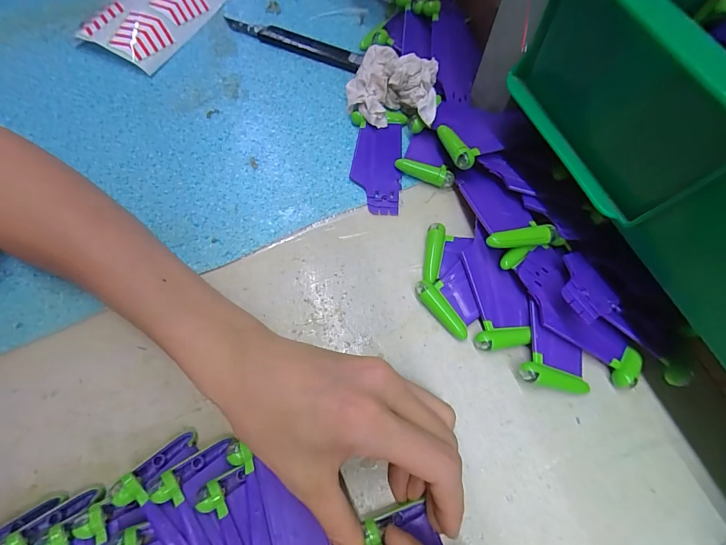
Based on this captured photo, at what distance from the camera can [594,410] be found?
21.2cm

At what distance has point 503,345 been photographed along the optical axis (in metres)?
0.221

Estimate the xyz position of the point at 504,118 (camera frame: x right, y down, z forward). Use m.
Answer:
(0.105, -0.114, 0.263)

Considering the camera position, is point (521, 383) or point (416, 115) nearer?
point (521, 383)

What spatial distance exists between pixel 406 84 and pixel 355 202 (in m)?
0.101

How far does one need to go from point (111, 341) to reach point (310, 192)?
16.5cm

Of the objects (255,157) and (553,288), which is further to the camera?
(255,157)

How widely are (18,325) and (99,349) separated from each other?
2.21 inches

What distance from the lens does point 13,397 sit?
0.701 ft

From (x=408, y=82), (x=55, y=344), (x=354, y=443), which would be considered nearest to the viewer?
(x=354, y=443)

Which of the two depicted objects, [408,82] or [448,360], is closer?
[448,360]

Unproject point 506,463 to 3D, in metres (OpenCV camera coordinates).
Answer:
(0.082, 0.109, 0.203)

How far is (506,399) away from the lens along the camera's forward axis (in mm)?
216

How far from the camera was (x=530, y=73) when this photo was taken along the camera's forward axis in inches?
8.21

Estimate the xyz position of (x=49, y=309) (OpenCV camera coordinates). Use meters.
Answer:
(-0.205, 0.024, 0.234)

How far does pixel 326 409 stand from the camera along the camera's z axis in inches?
6.30

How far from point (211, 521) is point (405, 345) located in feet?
0.453

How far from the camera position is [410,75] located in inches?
10.66

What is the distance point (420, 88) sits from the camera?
10.70 inches

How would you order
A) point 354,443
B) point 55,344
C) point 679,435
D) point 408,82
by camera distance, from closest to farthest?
point 354,443 → point 679,435 → point 55,344 → point 408,82

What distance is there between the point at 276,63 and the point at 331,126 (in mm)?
87

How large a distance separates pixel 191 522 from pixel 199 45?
1.217 ft

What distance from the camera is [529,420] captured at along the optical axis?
212 mm
